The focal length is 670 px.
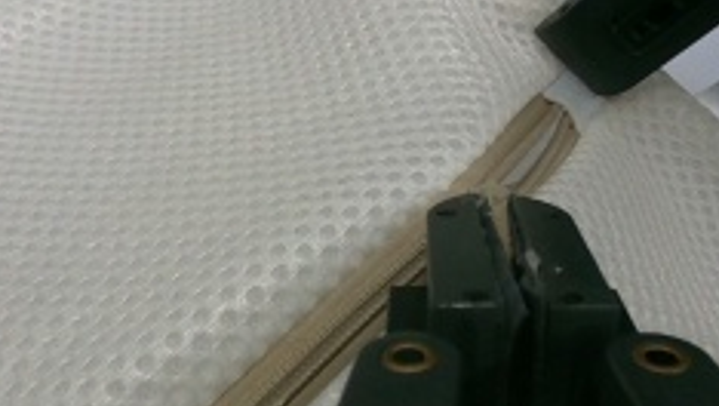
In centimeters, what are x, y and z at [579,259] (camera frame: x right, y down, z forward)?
(2.8, 0.7, 8.3)

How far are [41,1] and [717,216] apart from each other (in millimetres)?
180

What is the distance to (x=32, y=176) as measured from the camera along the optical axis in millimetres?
153

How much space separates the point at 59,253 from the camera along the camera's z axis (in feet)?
0.442

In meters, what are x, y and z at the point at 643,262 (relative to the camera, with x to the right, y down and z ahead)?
(0.067, 0.014, 0.151)

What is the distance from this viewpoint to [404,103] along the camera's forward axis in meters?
0.148

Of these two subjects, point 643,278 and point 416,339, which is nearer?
point 416,339

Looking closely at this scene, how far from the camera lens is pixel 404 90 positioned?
0.150 m

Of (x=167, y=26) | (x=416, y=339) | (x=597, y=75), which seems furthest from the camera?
(x=167, y=26)

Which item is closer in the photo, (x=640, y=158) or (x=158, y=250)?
(x=158, y=250)

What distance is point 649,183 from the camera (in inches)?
6.24

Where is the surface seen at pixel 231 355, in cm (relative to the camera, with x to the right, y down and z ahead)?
(-2.0, 2.4, 10.8)

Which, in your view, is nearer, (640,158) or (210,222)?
(210,222)

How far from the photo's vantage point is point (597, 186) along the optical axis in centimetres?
15.7

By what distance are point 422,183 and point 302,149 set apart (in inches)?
1.14

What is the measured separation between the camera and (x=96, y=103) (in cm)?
17.2

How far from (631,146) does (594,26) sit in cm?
3.2

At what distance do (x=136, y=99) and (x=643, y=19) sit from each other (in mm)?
124

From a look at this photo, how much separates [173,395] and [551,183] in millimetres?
96

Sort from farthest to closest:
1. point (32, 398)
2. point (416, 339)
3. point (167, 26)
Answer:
point (167, 26) > point (32, 398) > point (416, 339)

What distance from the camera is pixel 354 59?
0.522 feet

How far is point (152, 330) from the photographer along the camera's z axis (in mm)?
113

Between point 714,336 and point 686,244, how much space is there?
0.023 m
